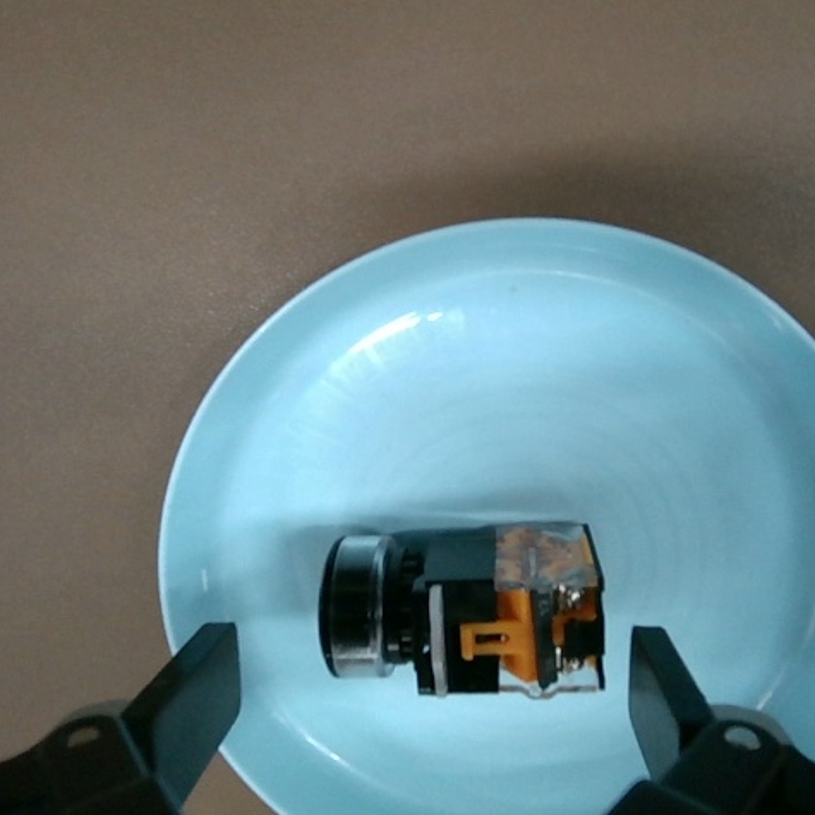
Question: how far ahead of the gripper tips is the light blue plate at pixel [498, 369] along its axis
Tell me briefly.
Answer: Estimated 0.011 metres.

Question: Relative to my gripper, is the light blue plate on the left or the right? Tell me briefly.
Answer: Right, as far as I can tell.

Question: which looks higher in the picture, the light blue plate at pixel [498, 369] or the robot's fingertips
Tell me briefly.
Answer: The light blue plate at pixel [498, 369] is higher in the picture.

